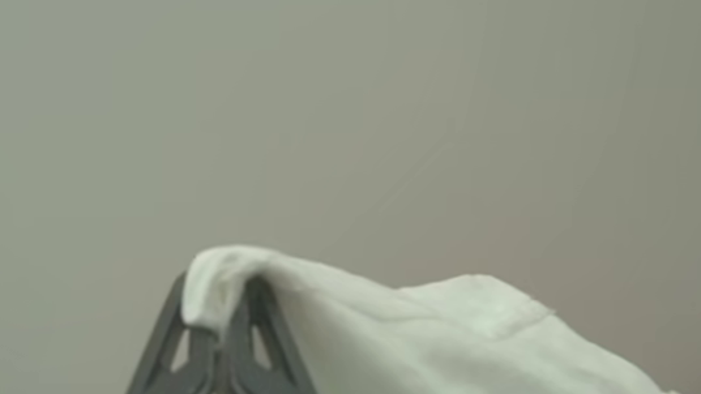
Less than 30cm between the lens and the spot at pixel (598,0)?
No.

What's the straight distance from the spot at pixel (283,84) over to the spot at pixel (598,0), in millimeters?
165mm.

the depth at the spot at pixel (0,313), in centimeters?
30.1cm.

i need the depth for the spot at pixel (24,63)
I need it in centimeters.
29.6cm.

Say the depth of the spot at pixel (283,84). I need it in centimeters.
33.0cm.

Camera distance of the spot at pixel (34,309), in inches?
12.1in.

